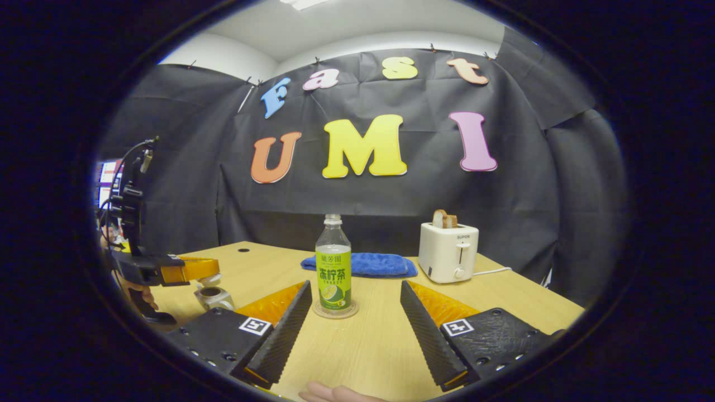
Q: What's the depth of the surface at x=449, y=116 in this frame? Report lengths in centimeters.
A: 59.9 cm.
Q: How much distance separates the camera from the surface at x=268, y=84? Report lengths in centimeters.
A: Its depth is about 96.0 cm.
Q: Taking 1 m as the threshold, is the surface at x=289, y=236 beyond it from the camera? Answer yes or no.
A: no
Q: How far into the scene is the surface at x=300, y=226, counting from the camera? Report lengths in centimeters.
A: I'd estimate 75.2 cm.
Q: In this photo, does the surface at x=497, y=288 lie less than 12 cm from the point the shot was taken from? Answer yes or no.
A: no
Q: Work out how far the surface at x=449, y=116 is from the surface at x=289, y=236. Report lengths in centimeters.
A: The distance is about 92.8 cm.
